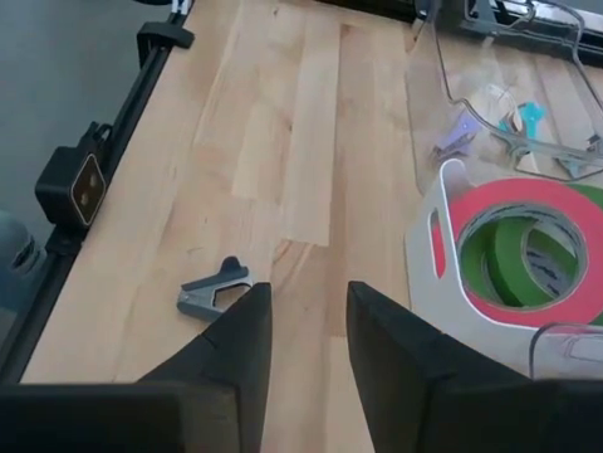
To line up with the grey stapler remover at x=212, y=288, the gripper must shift left.
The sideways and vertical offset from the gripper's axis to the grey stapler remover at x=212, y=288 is 5.6 centimetres to the left and 8.9 centimetres down.
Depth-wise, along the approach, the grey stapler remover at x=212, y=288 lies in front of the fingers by 16.7 centimetres.
